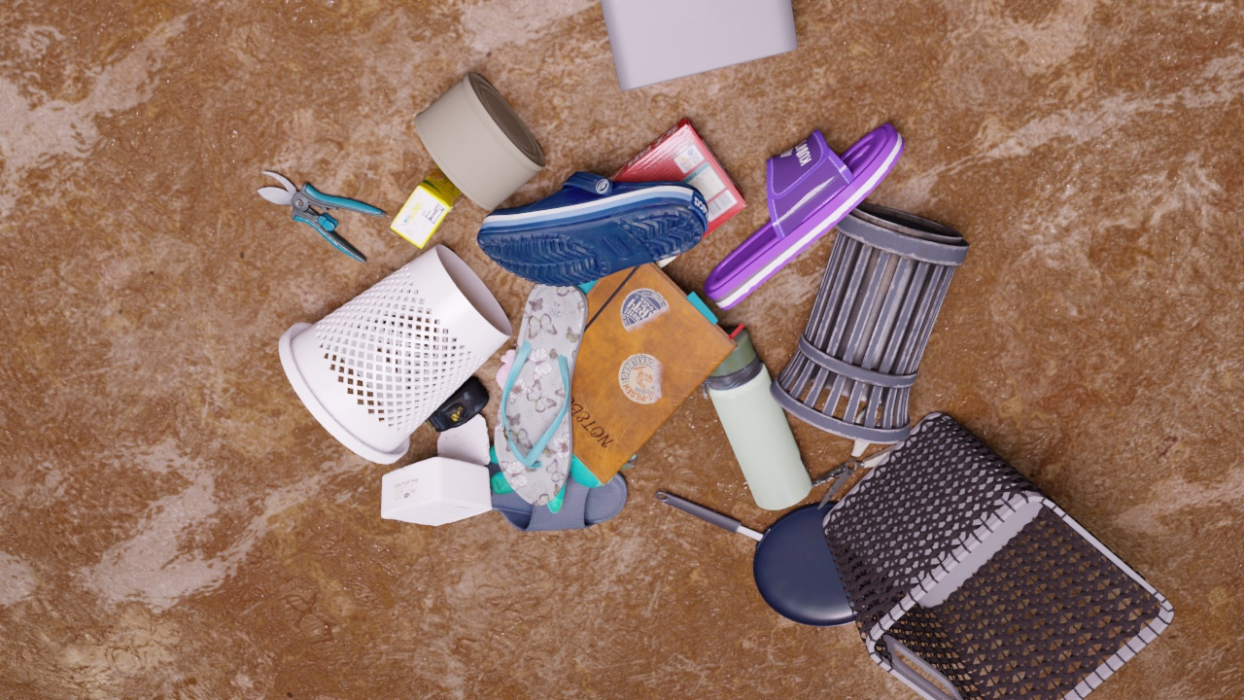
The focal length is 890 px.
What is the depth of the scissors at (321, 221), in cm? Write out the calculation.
Opposite edges: (266, 170), (374, 215)
Real size parallel to the image plane ≈ 13.7 cm
Size in pixels = √((374 - 266)² + (215 - 170)²) = 117 px
Distance from the camera = focal length × real size / size in pixels = 890 × 13.7 / 117 = 104.2 cm
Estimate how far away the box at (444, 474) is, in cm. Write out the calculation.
Opposite edges: (382, 476), (489, 476)
Real size parallel to the image plane ≈ 13.2 cm
Size in pixels = 489 - 382 = 107 px
Distance from the camera = focal length × real size / size in pixels = 890 × 13.2 / 107 = 109.8 cm
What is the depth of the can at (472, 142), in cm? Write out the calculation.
Opposite edges: (440, 96), (518, 188)
Real size parallel to the image plane ≈ 12.9 cm
Size in pixels = √((518 - 440)² + (188 - 96)²) = 121 px
Distance from the camera = focal length × real size / size in pixels = 890 × 12.9 / 121 = 94.9 cm
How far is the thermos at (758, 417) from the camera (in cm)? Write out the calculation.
Opposite edges: (731, 333), (804, 498)
Real size parallel to the image plane ≈ 22.1 cm
Size in pixels = √((804 - 731)² + (498 - 333)²) = 180 px
Distance from the camera = focal length × real size / size in pixels = 890 × 22.1 / 180 = 109.3 cm
